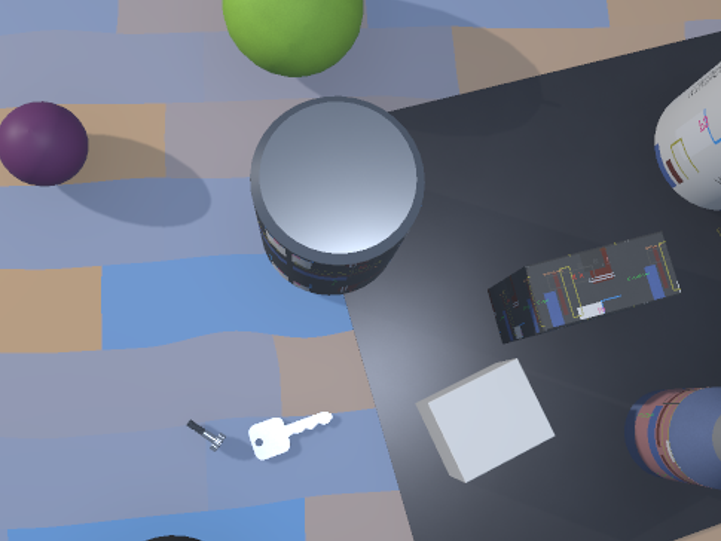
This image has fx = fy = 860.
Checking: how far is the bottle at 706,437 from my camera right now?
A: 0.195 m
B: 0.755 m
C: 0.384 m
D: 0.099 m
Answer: C: 0.384 m
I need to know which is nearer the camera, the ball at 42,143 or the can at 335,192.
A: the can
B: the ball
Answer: A: the can
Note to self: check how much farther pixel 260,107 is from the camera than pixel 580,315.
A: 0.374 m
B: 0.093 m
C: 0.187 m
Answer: B: 0.093 m
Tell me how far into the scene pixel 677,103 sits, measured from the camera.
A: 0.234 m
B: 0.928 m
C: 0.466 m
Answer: C: 0.466 m
